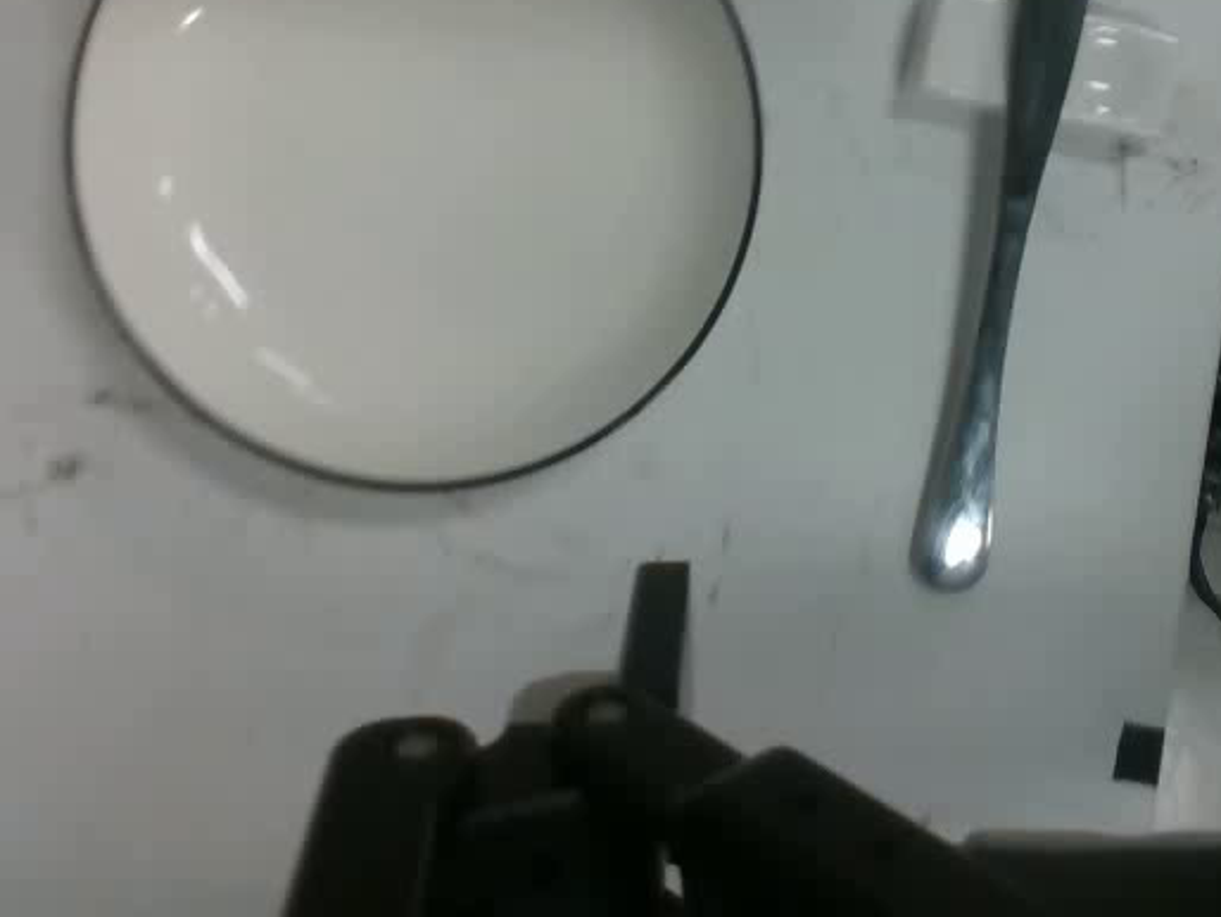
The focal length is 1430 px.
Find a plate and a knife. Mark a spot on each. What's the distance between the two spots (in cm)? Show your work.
Plate: pixel (416, 134), depth ≈ 39.9 cm
Knife: pixel (1020, 181), depth ≈ 41.2 cm
Gap in the image plane ≈ 17.0 cm
Depth gap = 41.2 − 39.9 = 1.3 cm
Total distance = √(gap in the image plane² + depth gap²) = √(17.0² + 1.3²) = 17.0 cm
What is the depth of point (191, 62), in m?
0.387
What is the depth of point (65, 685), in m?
0.403
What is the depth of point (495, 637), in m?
0.414
